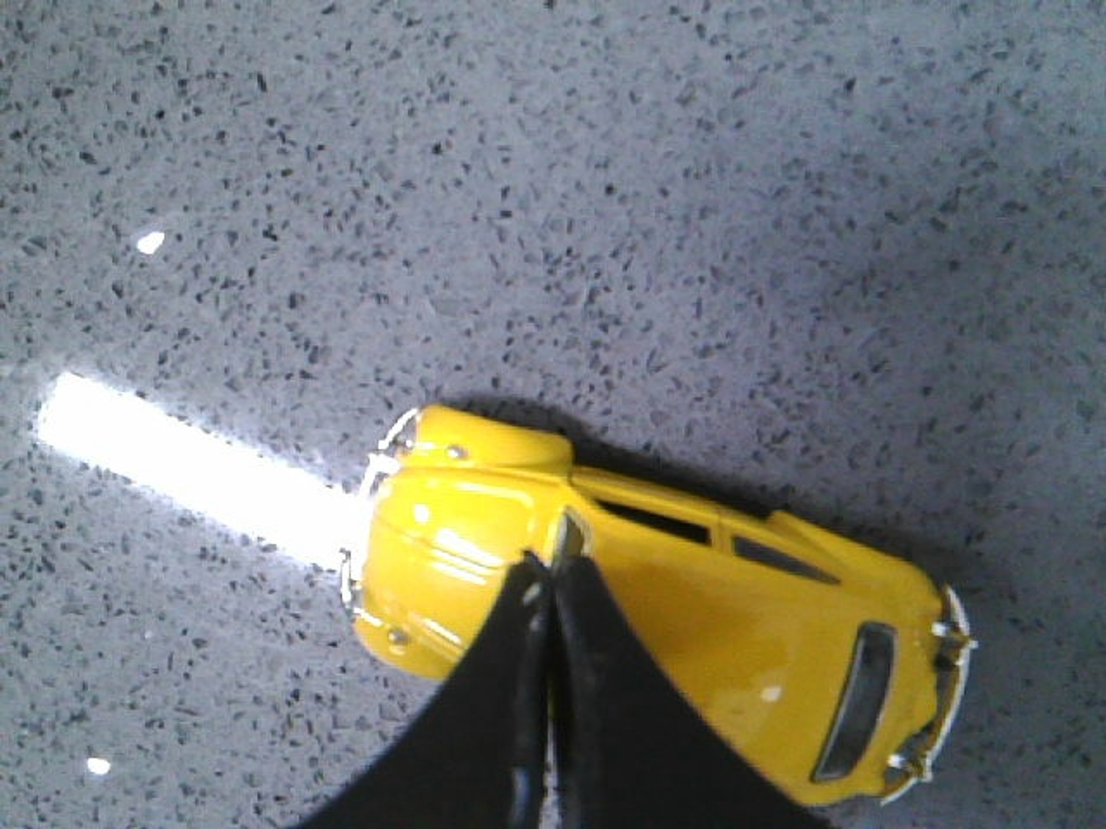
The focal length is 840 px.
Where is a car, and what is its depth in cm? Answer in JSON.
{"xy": [816, 648], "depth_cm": 13.5}
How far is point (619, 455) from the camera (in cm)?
17.0
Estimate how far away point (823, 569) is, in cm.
14.0
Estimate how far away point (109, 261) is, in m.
0.176
